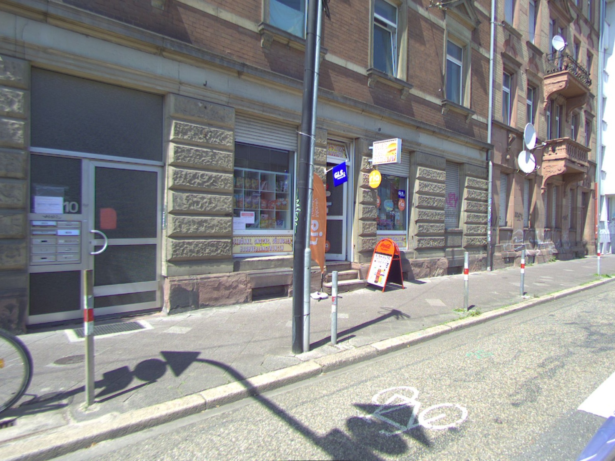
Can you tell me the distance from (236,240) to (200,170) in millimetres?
1451

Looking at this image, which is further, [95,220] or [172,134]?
[172,134]

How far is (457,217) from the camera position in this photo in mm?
11706

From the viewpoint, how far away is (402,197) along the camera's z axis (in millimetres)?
10055

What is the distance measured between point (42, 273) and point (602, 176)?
25.3 metres

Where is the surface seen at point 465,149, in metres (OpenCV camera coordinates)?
(4.86, -2.40, 11.57)

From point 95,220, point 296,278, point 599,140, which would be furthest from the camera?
point 599,140

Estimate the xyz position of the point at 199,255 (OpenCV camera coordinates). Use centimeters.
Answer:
(-175, 39, 627)

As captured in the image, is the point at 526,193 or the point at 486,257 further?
the point at 526,193

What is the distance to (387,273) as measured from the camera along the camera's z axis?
832cm

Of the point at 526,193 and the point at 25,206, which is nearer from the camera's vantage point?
the point at 25,206

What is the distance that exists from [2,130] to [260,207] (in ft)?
13.0

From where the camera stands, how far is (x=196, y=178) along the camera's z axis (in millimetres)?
6177

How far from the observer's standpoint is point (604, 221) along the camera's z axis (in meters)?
21.2

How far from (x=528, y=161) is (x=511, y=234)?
274 centimetres

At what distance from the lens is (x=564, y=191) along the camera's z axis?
56.4 feet

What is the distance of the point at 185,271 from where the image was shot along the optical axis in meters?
6.14

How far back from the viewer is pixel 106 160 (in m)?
5.62

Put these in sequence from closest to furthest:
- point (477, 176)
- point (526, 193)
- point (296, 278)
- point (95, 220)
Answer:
point (95, 220) → point (296, 278) → point (477, 176) → point (526, 193)

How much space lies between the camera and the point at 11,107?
473 cm

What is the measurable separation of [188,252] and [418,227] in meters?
6.23

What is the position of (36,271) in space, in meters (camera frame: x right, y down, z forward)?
(-3.57, 0.52, 5.12)

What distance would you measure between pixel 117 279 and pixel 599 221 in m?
23.7
